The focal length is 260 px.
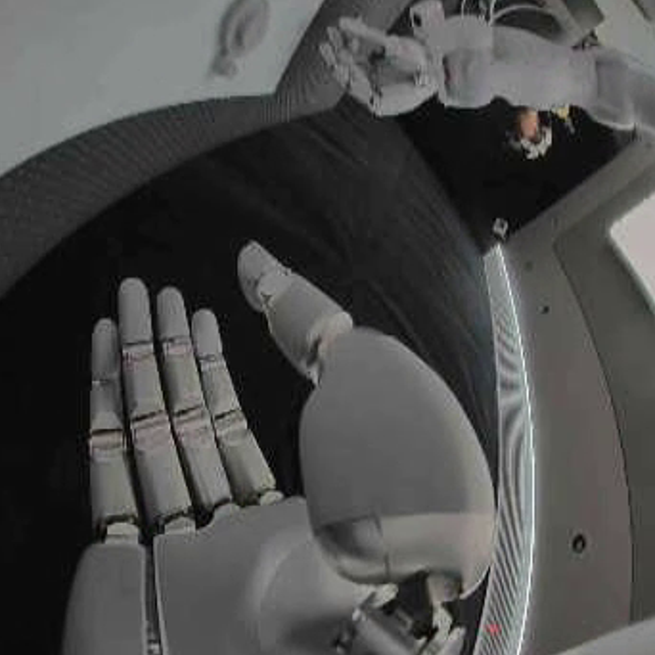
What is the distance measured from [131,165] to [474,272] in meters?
2.480

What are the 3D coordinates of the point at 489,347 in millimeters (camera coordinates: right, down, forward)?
(1301, 109, 1870)

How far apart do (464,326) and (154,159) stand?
1734 millimetres

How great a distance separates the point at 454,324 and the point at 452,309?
8.6 centimetres

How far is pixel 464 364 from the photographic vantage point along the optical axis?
1405mm

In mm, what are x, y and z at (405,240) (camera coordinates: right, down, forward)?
(402, -355, 1279)

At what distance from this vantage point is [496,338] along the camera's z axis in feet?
6.693

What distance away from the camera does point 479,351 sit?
1.666m

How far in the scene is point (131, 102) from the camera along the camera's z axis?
142 millimetres

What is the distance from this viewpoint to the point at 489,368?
5.701 feet

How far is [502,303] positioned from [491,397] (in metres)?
0.959

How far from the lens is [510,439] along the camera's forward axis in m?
1.501

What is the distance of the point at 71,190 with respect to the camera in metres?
0.137

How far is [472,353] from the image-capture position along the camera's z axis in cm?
155.0

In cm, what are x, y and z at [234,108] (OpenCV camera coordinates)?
(-11.6, -24.2, 28.8)

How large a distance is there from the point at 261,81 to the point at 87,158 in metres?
0.249

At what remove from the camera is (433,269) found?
4.734ft
